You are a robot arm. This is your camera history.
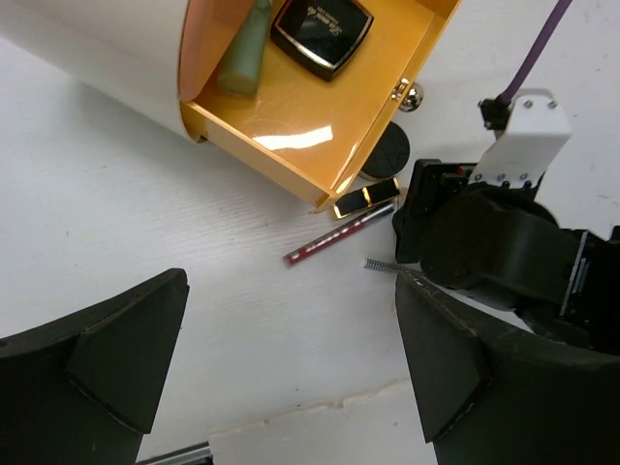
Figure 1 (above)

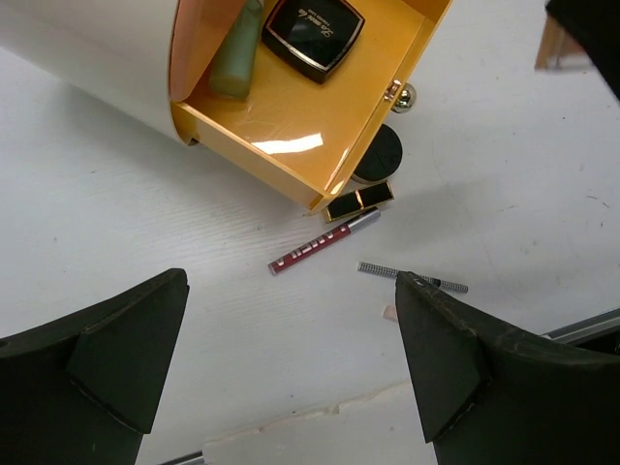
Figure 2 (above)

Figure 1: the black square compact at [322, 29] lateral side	right
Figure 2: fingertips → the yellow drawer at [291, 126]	7.5 inches
